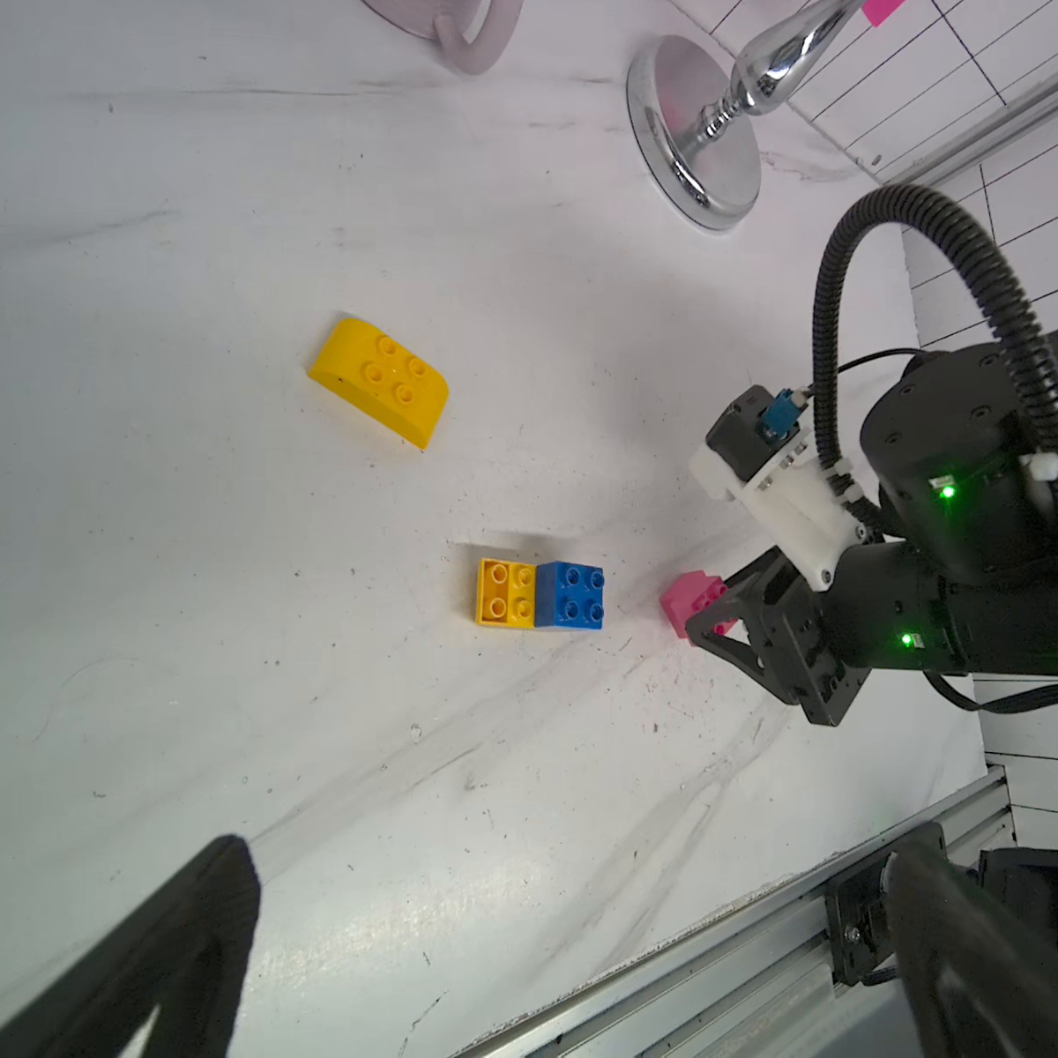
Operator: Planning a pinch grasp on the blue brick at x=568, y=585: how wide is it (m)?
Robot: Approx. 0.036 meters.
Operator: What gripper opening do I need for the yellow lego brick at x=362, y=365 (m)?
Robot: Approx. 0.035 meters.
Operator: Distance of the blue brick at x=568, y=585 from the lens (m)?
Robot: Approx. 0.307 meters.
